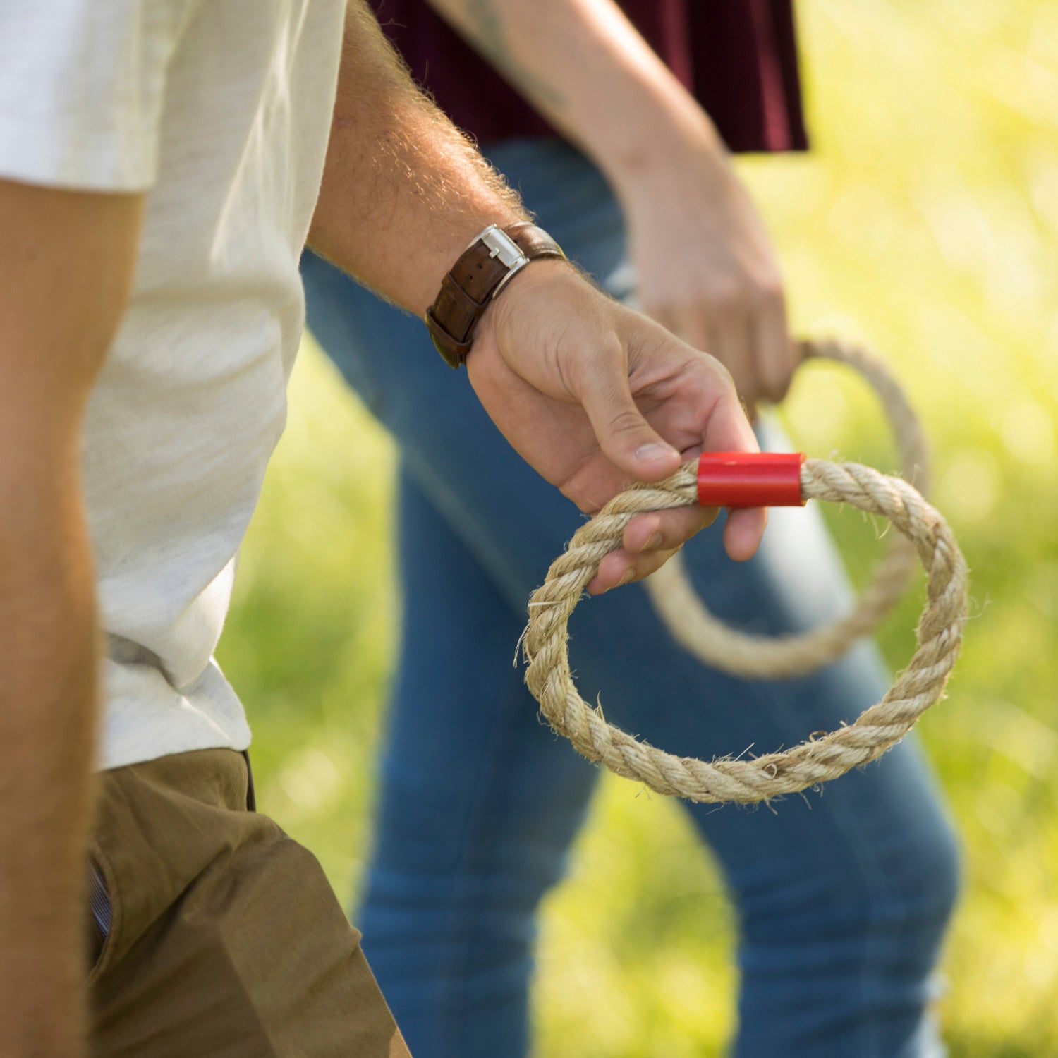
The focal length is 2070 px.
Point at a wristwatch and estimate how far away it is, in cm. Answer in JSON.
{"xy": [482, 283], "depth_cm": 87.9}
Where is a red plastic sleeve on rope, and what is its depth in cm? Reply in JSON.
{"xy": [750, 479], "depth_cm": 81.8}
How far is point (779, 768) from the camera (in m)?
0.820
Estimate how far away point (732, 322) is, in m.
1.056
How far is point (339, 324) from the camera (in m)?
1.116
